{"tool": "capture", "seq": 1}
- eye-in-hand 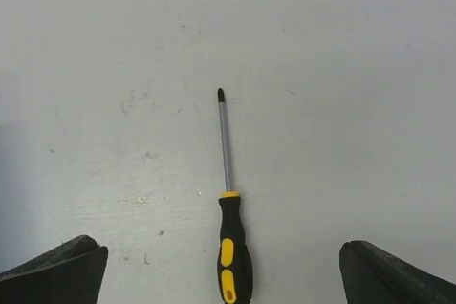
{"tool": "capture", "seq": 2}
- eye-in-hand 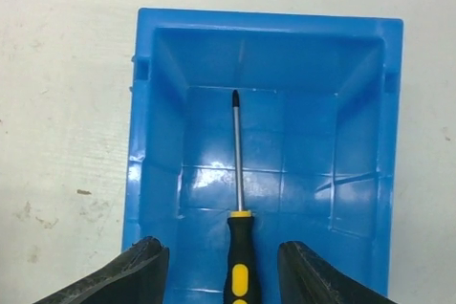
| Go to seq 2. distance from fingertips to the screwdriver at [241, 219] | 18 centimetres |
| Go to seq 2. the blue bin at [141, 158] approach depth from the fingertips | 9 centimetres |
